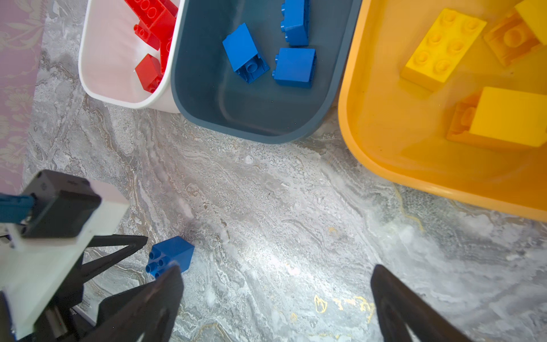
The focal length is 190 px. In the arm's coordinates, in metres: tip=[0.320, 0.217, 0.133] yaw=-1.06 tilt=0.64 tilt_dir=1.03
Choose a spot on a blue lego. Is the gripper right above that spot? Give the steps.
Blue lego: at (249, 65)
Going straight down, the gripper lands at: (311, 225)
Gap right in the picture ≈ -0.063 m
Gap up in the picture ≈ 0.166 m
Picture right, in the arm's axes = (cos(yaw), sin(yaw)) = (cos(-1.06), sin(-1.06)) = (0.489, -0.872)
Picture up, in the arm's axes = (-sin(yaw), cos(yaw)) = (0.872, 0.489)
Move = gap right · picture right + gap up · picture up = -0.063 · (0.489, -0.872) + 0.166 · (0.872, 0.489) = (0.114, 0.136) m
New position = tip + move = (0.320, 0.217) + (0.114, 0.136) = (0.434, 0.353) m
Length of the move = √(0.114² + 0.136²) = 0.177 m
Lined up (within 0.02 m)? 0.177 ≥ 0.02, so no
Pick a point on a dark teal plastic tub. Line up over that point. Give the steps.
Dark teal plastic tub: at (265, 112)
Going straight down, the gripper lands at: (311, 225)
Gap right in the picture ≈ -0.051 m
Gap up in the picture ≈ 0.120 m
Picture right, in the arm's axes = (cos(yaw), sin(yaw)) = (cos(-1.06), sin(-1.06)) = (0.489, -0.872)
Picture up, in the arm's axes = (-sin(yaw), cos(yaw)) = (0.872, 0.489)
Move = gap right · picture right + gap up · picture up = -0.051 · (0.489, -0.872) + 0.120 · (0.872, 0.489) = (0.080, 0.103) m
New position = tip + move = (0.320, 0.217) + (0.080, 0.103) = (0.400, 0.320) m
Length of the move = √(0.080² + 0.103²) = 0.130 m
Lined up to begin with (within 0.02 m)? 0.130 ≥ 0.02, so no
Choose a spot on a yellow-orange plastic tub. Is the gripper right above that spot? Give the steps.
Yellow-orange plastic tub: at (396, 118)
Going straight down, the gripper lands at: (311, 225)
Gap right in the picture ≈ 0.081 m
Gap up in the picture ≈ 0.100 m
Picture right, in the arm's axes = (cos(yaw), sin(yaw)) = (cos(-1.06), sin(-1.06)) = (0.489, -0.872)
Picture up, in the arm's axes = (-sin(yaw), cos(yaw)) = (0.872, 0.489)
Move = gap right · picture right + gap up · picture up = 0.081 · (0.489, -0.872) + 0.100 · (0.872, 0.489) = (0.127, -0.022) m
New position = tip + move = (0.320, 0.217) + (0.127, -0.022) = (0.447, 0.195) m
Length of the move = √(0.127² + (-0.022)²) = 0.129 m
Lined up (within 0.02 m)? 0.129 ≥ 0.02, so no
